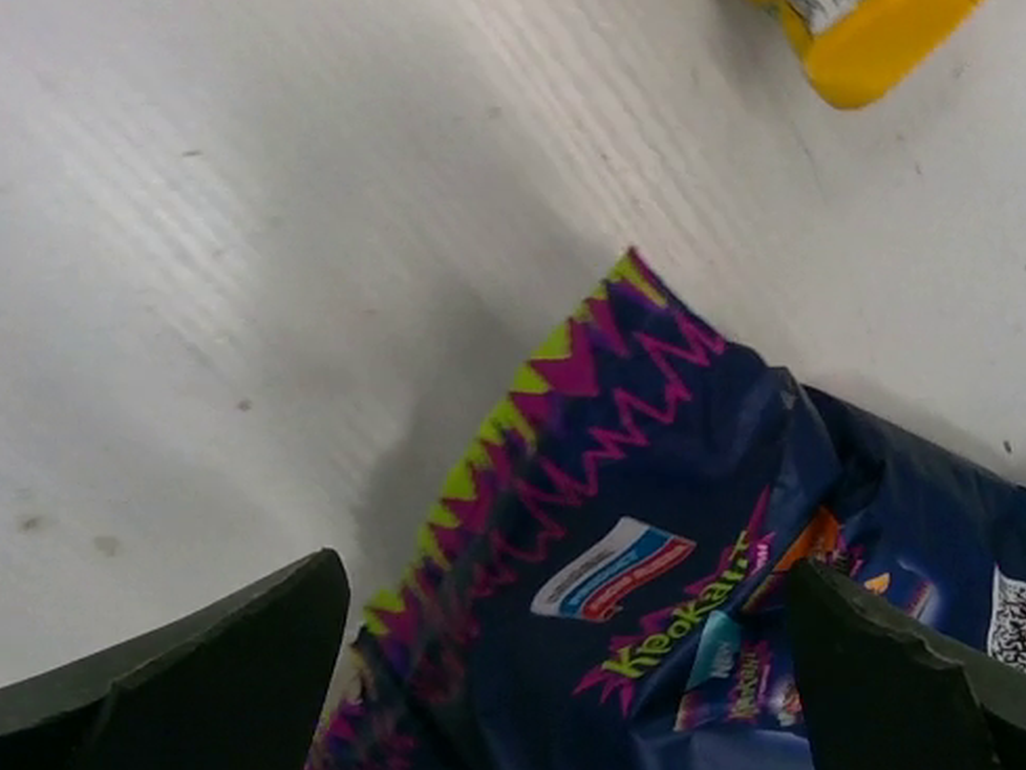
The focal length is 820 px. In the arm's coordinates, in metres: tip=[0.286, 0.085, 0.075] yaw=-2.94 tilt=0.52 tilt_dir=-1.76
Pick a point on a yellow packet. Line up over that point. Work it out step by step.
Yellow packet: pixel (861, 22)
Going straight down, the gripper lands at: (559, 559)
Offset right in the picture ≈ 0.056 m
Offset up in the picture ≈ 0.092 m
Picture right, in the arm's axes = (cos(yaw), sin(yaw)) = (cos(-2.94), sin(-2.94)) = (-0.980, -0.200)
Picture up, in the arm's axes = (-sin(yaw), cos(yaw)) = (0.200, -0.980)
Move = offset right × picture right + offset up × picture up = 0.056 × (-0.980, -0.200) + 0.092 × (0.200, -0.980) = (-0.036, -0.101) m
New position = tip + move = (0.286, 0.085) + (-0.036, -0.101) = (0.250, -0.016) m
Length of the move = √((-0.036)² + (-0.101)²) = 0.107 m
Lined up before the move (within 0.02 m)? 0.107 ≥ 0.02, so no
